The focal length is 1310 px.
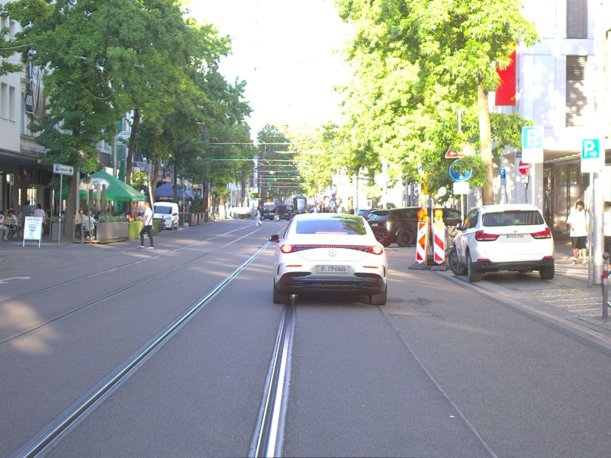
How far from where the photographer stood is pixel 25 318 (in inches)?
702

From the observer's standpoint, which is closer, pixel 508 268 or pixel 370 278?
pixel 370 278

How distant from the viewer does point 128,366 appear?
1265 centimetres

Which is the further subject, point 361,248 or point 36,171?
point 36,171

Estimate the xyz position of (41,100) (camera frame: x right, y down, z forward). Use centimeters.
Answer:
(-1348, -652, 6686)

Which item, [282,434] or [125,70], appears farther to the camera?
[125,70]

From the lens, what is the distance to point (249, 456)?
26.7 ft

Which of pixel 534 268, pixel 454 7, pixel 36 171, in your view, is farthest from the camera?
pixel 36 171

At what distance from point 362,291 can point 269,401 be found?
31.3 feet

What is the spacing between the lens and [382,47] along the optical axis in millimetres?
56261

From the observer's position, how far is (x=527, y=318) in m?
18.9

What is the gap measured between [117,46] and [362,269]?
36506mm

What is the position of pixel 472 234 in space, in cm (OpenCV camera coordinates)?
(398, 13, 3104)

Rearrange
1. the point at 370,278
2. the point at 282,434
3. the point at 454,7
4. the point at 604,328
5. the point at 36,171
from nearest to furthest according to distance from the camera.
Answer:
1. the point at 282,434
2. the point at 604,328
3. the point at 370,278
4. the point at 454,7
5. the point at 36,171

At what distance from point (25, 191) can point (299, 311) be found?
46.5 meters

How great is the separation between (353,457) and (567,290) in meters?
18.1

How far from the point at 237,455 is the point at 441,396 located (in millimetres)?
3106

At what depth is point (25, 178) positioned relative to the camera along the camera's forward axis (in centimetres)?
6406

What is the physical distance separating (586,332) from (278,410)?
7764 mm

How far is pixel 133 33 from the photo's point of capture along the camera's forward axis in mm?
50731

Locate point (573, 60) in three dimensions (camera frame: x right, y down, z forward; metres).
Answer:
(10.38, -6.47, 50.52)

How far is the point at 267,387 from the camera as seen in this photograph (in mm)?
11284

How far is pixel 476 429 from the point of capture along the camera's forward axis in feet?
30.1
